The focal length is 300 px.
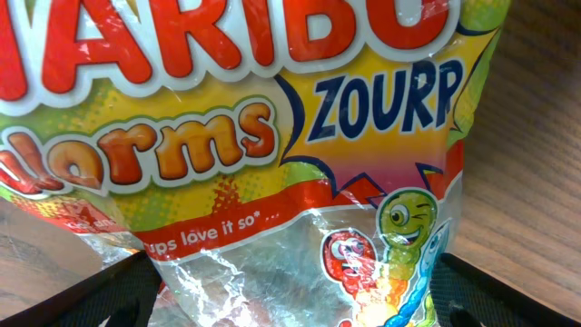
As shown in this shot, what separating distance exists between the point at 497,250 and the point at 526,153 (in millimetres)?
44

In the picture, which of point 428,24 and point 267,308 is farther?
point 267,308

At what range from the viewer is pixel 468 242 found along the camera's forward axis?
0.117 m

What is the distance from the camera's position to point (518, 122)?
0.096 metres

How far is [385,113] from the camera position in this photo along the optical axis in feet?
0.218

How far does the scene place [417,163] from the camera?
0.071m

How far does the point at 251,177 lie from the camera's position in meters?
0.069

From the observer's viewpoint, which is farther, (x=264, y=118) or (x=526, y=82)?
(x=526, y=82)

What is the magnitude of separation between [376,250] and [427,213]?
0.017 metres

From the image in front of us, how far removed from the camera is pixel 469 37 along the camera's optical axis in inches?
2.48

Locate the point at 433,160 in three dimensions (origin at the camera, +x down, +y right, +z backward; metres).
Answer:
(-0.001, 0.034, -0.071)

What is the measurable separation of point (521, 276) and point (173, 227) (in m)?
0.145

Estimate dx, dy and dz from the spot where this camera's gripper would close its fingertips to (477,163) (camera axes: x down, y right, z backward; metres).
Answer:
(-0.034, 0.065, -0.007)

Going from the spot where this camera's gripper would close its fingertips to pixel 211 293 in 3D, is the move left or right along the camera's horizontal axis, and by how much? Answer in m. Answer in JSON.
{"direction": "left", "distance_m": 0.022}

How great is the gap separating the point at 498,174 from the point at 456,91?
0.056m

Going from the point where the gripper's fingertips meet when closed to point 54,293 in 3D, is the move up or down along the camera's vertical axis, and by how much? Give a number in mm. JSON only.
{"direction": "down", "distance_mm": 21}

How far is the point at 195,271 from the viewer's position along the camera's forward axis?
0.249 feet

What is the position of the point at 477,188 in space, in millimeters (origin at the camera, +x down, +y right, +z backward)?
(9, 67, -106)

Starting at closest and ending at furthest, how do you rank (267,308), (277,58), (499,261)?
(277,58) → (267,308) → (499,261)

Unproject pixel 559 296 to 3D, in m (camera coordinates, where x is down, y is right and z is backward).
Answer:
(0.061, 0.122, -0.134)

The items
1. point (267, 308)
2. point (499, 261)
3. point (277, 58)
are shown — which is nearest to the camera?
point (277, 58)

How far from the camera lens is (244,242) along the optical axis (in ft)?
0.243

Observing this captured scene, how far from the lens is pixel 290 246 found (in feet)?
0.258

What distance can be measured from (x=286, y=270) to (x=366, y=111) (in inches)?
1.87

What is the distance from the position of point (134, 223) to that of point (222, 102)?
0.116 feet

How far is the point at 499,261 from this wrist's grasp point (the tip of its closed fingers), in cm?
9.3

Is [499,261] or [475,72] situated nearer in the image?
[475,72]
